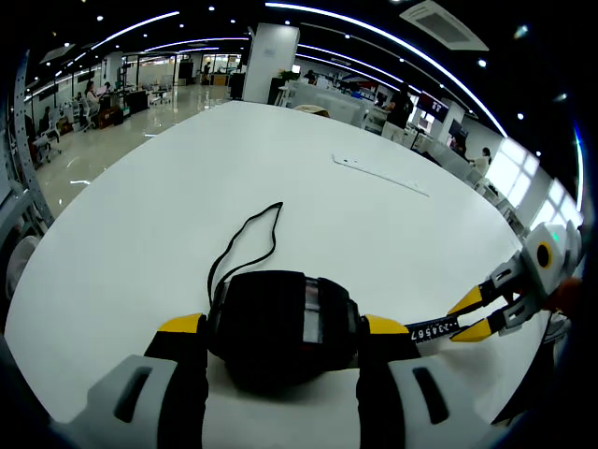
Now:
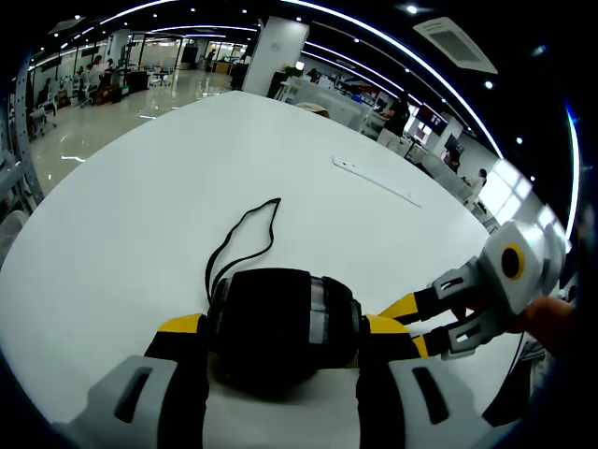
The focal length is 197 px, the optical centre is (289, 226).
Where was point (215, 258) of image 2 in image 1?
[217, 265]
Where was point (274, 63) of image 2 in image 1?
[270, 69]
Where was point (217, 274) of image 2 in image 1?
[219, 280]
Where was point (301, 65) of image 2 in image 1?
[297, 69]
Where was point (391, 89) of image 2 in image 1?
[389, 81]
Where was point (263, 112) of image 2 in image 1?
[262, 119]
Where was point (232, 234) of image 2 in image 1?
[233, 241]
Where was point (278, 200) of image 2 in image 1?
[280, 204]
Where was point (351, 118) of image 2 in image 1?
[352, 115]
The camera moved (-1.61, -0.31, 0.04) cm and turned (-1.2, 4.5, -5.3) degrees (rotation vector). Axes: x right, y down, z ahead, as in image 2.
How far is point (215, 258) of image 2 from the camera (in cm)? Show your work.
Same point in image 1: (217, 265)
Lens distortion: small
Without the rotation = (217, 265) rotated by (1.2, -4.5, 5.3) degrees = (196, 254)
Parallax in x = 196 - 215 = -19 px
Pixels from centre = 196 - 289 = -93 px
Depth = (focal length · move right - pixels from centre · move ahead) / parallax = (197 · (-1.61) - (-93) · 0.04) / (-19) = (-317.17 - (-3.72)) / (-19) = -313.45 / (-19) = 16.5 cm
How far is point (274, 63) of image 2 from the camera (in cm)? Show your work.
Same point in image 1: (270, 69)
Lens distortion: too large to triangulate
Depth by eye ≈ 397.5 cm
